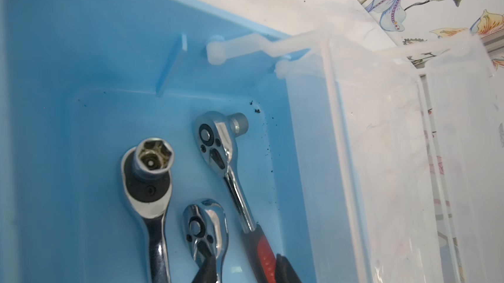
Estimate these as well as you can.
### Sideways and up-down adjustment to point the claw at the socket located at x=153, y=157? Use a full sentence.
To aim the arm at the socket located at x=153, y=157, jog it 0.043 metres to the left and 0.045 metres up.

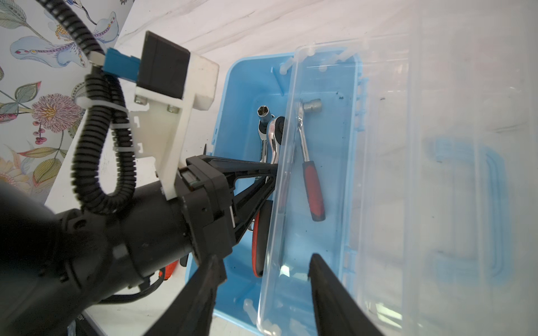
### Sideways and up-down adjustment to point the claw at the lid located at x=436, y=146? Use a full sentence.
To aim the arm at the lid located at x=436, y=146, jog it 0.194 metres to the right and 0.006 metres up.

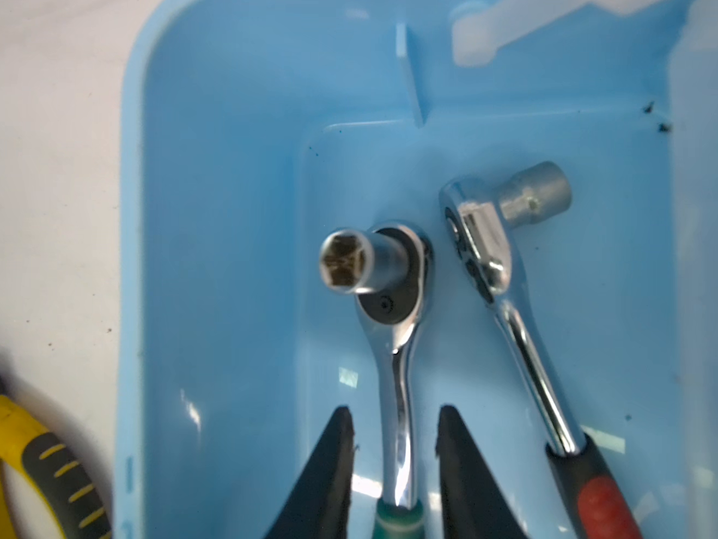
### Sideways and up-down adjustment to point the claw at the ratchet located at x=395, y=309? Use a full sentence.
To aim the arm at the ratchet located at x=395, y=309, jog it 0.003 metres to the right and 0.010 metres up.

